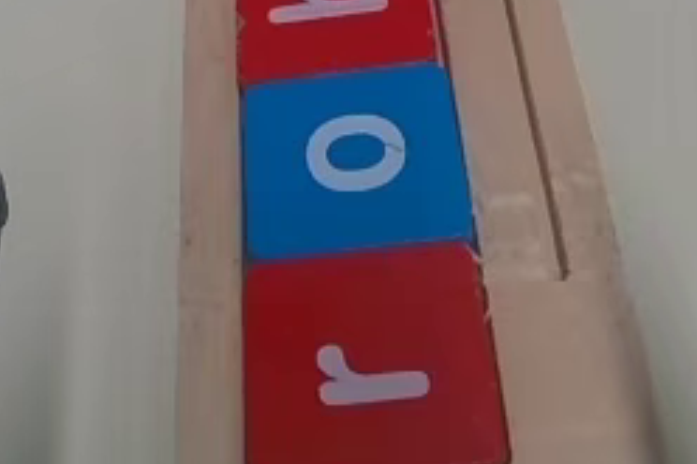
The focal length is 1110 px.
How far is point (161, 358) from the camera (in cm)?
14.0
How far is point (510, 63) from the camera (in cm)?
15.4
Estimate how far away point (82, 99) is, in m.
0.17
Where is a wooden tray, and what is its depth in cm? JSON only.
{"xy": [569, 355], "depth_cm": 12.7}
